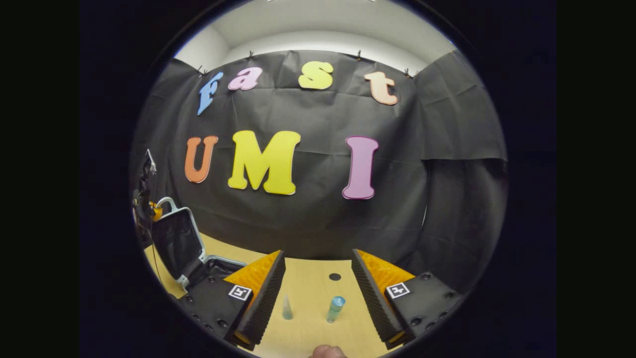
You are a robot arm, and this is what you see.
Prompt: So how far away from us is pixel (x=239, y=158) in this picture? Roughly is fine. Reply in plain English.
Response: The distance between the camera and pixel (x=239, y=158) comes out to 764 mm.

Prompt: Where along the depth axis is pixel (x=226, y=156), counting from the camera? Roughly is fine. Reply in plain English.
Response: The picture puts pixel (x=226, y=156) at a depth of 770 mm.

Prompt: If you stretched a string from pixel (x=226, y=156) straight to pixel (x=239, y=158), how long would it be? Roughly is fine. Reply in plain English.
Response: Taking depth into account, pixel (x=226, y=156) and pixel (x=239, y=158) are 92 mm apart.

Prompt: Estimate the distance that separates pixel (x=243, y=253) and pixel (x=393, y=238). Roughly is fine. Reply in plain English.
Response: The distance from pixel (x=243, y=253) to pixel (x=393, y=238) is 843 mm.

